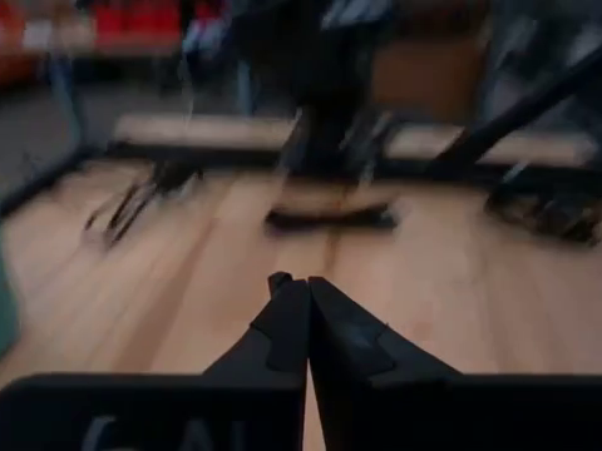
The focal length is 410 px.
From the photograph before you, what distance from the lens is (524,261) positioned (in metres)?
0.41

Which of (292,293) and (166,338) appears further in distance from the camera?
(166,338)

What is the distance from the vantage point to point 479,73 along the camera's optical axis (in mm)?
1964

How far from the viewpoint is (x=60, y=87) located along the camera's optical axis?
96.75 inches

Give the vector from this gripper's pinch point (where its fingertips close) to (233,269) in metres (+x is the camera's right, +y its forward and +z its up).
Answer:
(-0.069, 0.283, -0.023)

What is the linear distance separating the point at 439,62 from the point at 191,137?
5.282 ft

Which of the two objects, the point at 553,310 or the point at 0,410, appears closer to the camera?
the point at 0,410

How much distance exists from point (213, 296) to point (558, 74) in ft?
1.48

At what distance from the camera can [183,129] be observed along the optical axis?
670 mm

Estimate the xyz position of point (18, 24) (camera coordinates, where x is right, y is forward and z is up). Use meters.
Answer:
(-1.585, 2.167, 1.129)

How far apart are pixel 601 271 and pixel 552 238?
56 millimetres

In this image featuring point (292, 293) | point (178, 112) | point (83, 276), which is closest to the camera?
point (292, 293)

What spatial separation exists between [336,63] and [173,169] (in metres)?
0.26

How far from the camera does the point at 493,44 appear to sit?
1.97 metres

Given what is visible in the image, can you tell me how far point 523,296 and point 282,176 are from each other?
31.9 cm

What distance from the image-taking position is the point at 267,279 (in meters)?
0.38

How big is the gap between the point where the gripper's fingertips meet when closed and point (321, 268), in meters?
0.29

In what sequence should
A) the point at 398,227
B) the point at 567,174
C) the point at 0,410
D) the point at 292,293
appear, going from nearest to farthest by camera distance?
1. the point at 0,410
2. the point at 292,293
3. the point at 398,227
4. the point at 567,174

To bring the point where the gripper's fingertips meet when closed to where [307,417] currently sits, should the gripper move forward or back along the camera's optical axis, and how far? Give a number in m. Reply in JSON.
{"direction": "forward", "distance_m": 0.156}

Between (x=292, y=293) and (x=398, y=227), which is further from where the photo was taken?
(x=398, y=227)

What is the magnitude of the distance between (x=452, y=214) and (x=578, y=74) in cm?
19.5

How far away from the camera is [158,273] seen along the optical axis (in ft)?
1.27

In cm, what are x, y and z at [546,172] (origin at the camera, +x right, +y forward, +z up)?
(31.4, 54.1, 6.9)

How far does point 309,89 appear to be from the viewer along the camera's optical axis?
0.46m

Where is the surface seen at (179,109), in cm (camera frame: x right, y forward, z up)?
(-91.7, 301.7, 87.5)

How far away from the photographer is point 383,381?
58 mm

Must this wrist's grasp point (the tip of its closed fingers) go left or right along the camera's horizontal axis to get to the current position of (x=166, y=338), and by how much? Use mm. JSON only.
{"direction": "left", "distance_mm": 112}
